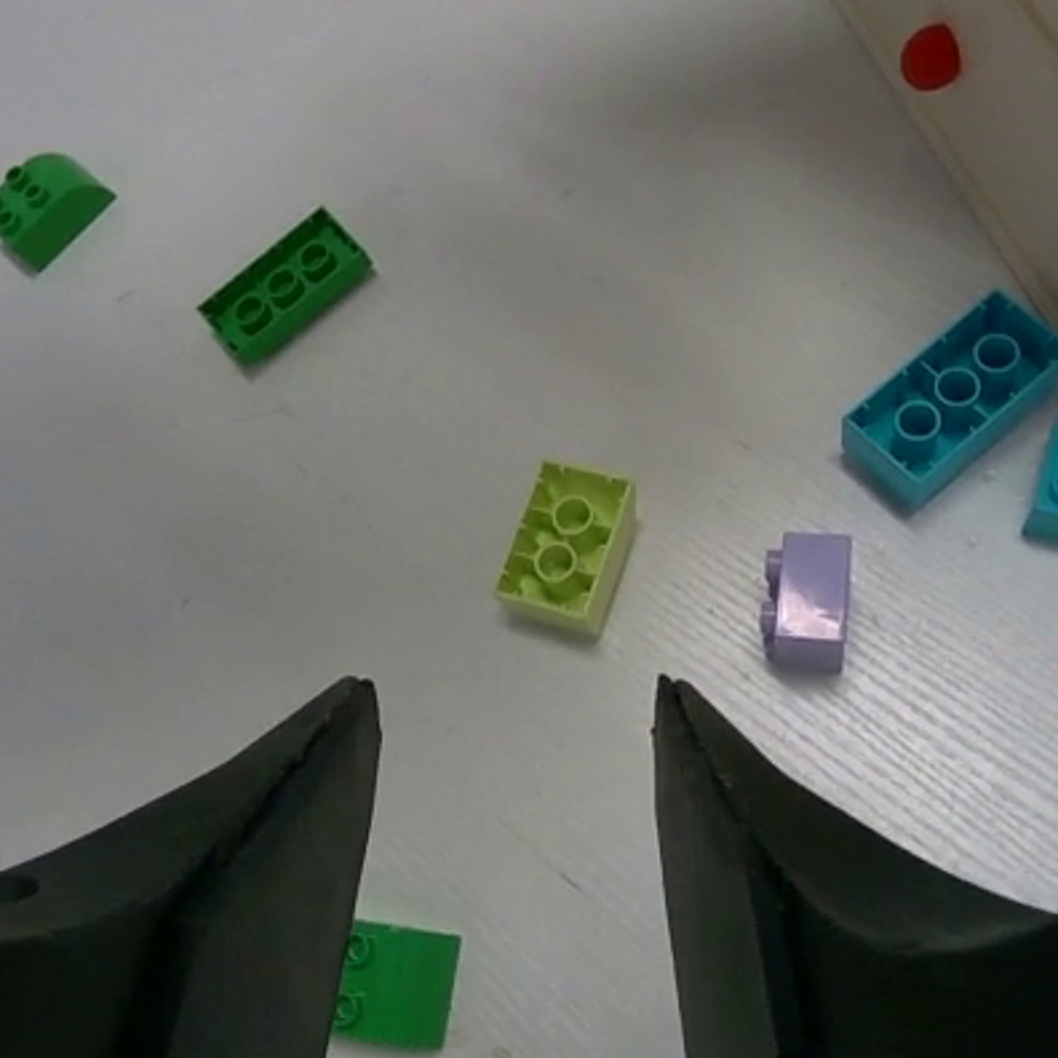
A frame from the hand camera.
| length estimate for the small lime-yellow studded plastic brick at (562, 573) | 5.0 cm |
| which bigger the small lilac plastic brick at (805, 613) or the teal-blue plastic brick at (971, 386) | The teal-blue plastic brick |
| width of the small lilac plastic brick at (805, 613) in scene | 2.2 cm |
| width of the teal-blue plastic brick at (971, 386) in scene | 3.6 cm |
| grip width for the small lime-yellow studded plastic brick at (562, 573) | 3.5 cm |
| est. distance the small lime-yellow studded plastic brick at (562, 573) to the small lilac plastic brick at (805, 613) | 8.0 cm |
